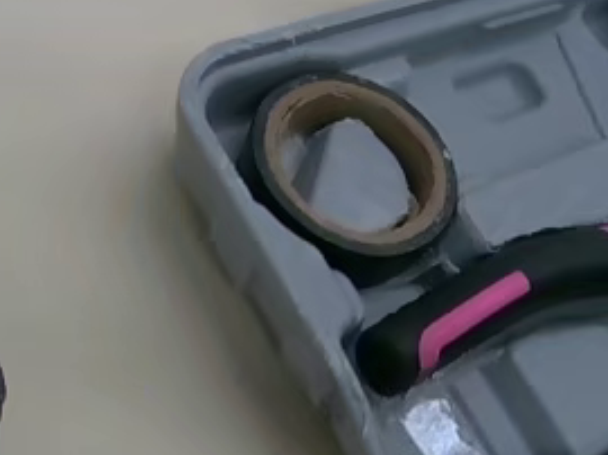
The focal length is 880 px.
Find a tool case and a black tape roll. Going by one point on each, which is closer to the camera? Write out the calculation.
Tool case: pixel (570, 118), depth ≈ 20.3 cm
Black tape roll: pixel (320, 100), depth ≈ 17.8 cm
Depths: 17.8 < 20.3
Closer to the camera: black tape roll
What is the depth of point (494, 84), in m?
0.200
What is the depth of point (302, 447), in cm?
16.1
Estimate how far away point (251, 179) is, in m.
0.170
